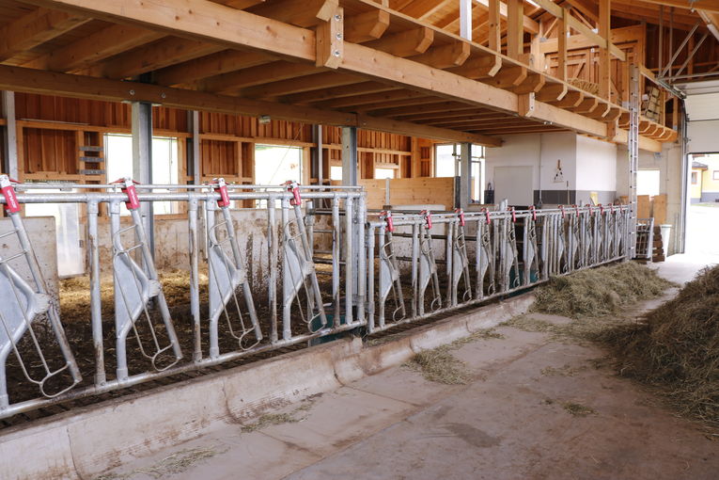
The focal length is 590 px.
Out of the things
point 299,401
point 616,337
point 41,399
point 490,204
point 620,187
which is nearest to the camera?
point 41,399

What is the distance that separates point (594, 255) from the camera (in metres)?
11.2

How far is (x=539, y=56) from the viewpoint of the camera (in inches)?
674

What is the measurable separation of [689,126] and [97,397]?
18.8m

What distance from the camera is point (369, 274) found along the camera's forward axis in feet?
18.5

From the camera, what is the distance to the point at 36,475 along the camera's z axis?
3152mm

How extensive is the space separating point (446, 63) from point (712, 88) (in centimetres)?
1261

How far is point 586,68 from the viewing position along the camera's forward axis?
16438mm

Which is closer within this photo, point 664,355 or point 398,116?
point 664,355

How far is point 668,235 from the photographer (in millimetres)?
17562

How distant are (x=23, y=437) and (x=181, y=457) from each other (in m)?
0.88

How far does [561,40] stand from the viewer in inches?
397

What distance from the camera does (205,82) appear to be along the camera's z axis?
849cm

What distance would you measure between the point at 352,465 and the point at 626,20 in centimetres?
1893

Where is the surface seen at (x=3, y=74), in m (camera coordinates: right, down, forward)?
(-4.00, -1.85, 6.62)

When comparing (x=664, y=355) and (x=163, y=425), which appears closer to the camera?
(x=163, y=425)

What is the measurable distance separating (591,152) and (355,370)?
12967 millimetres

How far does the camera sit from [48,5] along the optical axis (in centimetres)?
409

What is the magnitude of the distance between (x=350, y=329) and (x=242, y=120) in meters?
14.7

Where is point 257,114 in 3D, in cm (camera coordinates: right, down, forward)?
(-164, -201, 945)

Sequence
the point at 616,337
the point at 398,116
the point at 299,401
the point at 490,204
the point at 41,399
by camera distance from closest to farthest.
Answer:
the point at 41,399
the point at 299,401
the point at 616,337
the point at 398,116
the point at 490,204

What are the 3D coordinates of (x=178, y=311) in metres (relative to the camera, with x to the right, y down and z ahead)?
(-2.27, 0.89, 7.39)

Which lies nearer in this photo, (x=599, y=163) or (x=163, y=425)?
(x=163, y=425)
